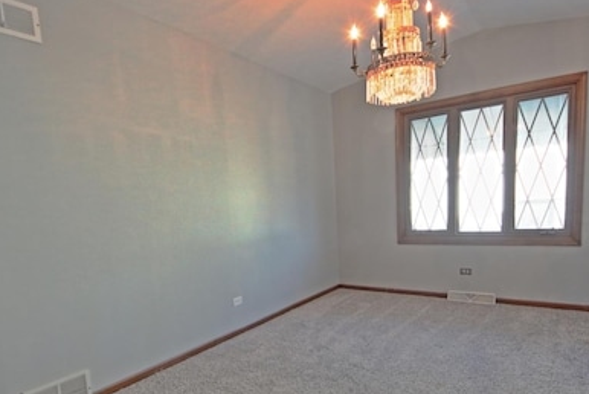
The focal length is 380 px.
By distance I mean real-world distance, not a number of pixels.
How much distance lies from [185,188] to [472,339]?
8.89ft

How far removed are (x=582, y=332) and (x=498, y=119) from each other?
7.48ft

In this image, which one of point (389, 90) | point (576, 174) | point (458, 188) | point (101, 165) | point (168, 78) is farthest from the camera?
point (458, 188)

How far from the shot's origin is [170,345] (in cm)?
292

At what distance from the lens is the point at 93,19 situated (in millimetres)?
2678

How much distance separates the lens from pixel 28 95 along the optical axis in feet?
7.64

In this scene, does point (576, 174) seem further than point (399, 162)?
No

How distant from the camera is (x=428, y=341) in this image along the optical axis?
3.08m

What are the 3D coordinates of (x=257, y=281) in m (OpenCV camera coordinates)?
(-0.37, 0.88, 3.79)

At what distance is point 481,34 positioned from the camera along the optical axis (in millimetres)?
4171

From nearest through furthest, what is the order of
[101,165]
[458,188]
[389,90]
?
[389,90] → [101,165] → [458,188]

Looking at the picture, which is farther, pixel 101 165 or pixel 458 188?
pixel 458 188

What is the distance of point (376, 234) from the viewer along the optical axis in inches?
191

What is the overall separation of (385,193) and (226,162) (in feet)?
7.16

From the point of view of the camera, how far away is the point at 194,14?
10.00 feet

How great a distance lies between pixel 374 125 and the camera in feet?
15.9

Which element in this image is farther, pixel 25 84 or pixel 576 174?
pixel 576 174

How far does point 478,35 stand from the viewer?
4193 mm

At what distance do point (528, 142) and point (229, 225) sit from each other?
3.21 m

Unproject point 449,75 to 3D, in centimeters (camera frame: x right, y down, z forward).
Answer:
(174, -132, 437)

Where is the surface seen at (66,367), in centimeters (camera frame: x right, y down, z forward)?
(-143, 108, 232)

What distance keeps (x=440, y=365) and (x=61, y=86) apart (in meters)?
3.12

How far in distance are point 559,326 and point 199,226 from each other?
10.9 ft
